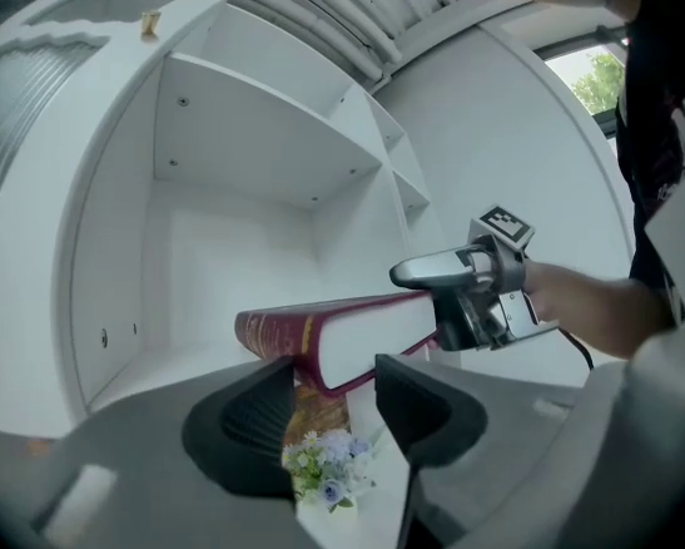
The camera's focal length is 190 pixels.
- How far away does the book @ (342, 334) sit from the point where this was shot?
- I'd estimate 9.6 cm.
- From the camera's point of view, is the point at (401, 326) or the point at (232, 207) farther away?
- The point at (232, 207), I'd say.
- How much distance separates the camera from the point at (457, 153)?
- 74.8 cm from the camera.
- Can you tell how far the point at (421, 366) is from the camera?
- Estimated at 7.3 cm.
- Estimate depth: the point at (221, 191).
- The camera is 32.1 cm from the point at (221, 191).
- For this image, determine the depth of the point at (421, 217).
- It's roughly 58.8 cm from the lens.
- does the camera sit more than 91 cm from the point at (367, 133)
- No
